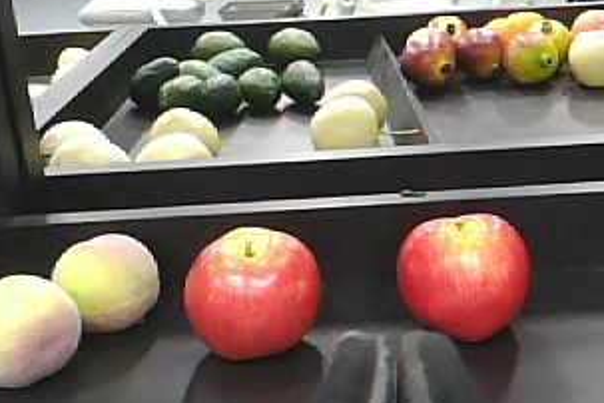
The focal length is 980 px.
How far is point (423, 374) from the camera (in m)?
0.105
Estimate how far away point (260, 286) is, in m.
0.682
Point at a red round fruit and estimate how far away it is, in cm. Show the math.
Pixel: (252, 286)
Edge pixels: (184, 293), (319, 293)
Size in the image = 319 - 184 = 135 px
True size: about 9.6 cm
Distance from the camera = focal length * true size / size in the image = 980 * 9.6 / 135 = 69.7 cm
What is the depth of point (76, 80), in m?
1.262
